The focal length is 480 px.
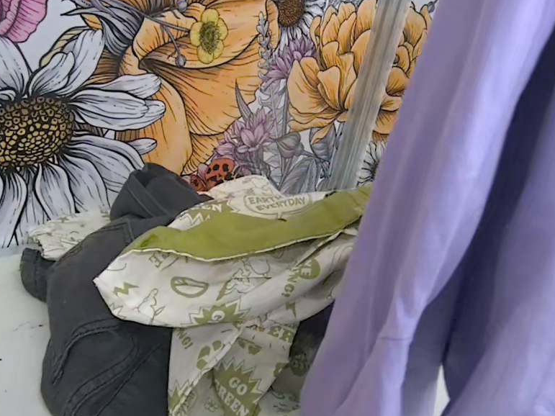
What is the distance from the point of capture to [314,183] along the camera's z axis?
3.158 ft

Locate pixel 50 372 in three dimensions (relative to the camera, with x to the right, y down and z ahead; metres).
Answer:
(-0.190, 0.131, 0.418)

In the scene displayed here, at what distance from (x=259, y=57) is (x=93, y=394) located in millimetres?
511

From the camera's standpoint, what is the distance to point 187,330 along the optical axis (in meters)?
0.366

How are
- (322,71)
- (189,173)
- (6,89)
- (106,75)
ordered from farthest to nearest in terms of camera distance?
(322,71) → (189,173) → (106,75) → (6,89)

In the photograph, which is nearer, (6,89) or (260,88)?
(6,89)

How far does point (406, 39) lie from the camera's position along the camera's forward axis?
2.778ft

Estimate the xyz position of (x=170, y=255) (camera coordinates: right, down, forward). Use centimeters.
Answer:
(-7.9, 3.3, 36.7)

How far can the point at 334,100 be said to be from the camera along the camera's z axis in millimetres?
888

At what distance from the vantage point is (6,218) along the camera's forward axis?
2.014ft

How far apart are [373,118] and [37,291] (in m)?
0.635

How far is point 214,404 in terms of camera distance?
41.9cm

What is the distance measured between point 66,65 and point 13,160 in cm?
12.1

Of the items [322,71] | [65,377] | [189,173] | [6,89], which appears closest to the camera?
[65,377]

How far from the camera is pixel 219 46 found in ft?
2.270

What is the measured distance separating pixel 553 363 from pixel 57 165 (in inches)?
23.87

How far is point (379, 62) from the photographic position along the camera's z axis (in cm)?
88.3

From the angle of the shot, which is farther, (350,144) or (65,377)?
(350,144)

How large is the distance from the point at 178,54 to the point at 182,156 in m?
0.140

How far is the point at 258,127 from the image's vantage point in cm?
80.0

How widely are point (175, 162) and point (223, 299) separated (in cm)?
42.1

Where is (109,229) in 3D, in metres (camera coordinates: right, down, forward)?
(-0.165, 0.020, 0.491)

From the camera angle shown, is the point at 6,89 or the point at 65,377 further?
the point at 6,89
